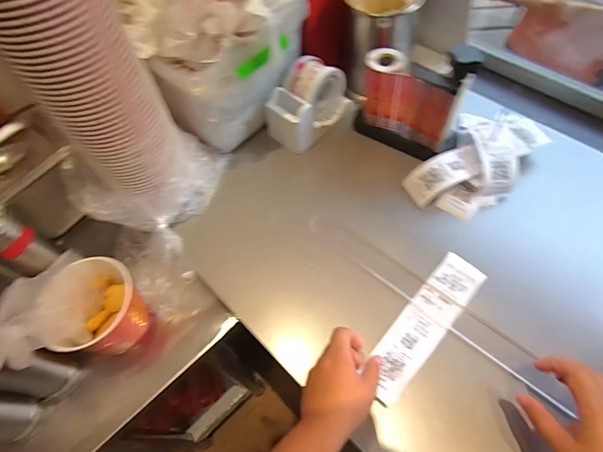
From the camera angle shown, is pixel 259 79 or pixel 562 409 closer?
pixel 562 409

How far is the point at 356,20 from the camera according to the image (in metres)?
0.60

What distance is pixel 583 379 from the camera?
341 millimetres

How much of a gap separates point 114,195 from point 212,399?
0.78m

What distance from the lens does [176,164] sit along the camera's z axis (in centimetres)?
55.1

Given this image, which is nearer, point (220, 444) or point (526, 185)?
point (526, 185)

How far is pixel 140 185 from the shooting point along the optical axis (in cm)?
54.1

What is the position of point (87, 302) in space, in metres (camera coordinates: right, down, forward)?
(-0.303, 0.109, 0.511)

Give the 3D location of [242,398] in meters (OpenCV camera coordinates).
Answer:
(-0.174, 0.507, 1.059)

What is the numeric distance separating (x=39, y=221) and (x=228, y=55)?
49.1cm

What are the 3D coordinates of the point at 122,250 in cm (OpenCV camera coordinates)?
(-29.6, 4.1, 59.6)

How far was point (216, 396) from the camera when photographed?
1083 mm

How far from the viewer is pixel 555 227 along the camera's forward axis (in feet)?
2.19

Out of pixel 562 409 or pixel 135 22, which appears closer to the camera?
pixel 562 409

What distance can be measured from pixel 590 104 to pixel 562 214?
0.20 meters

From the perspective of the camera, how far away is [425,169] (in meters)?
0.57

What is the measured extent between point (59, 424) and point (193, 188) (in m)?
0.40

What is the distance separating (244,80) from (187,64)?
9.3 centimetres

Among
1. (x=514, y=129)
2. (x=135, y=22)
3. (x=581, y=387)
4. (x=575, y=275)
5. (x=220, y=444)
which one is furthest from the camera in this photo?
(x=220, y=444)

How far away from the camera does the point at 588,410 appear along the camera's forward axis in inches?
12.97

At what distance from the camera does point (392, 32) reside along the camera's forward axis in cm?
59.6

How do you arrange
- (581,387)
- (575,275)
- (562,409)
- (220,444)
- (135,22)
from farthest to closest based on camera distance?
(220,444) > (575,275) > (135,22) > (562,409) > (581,387)

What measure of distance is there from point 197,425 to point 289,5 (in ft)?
3.46
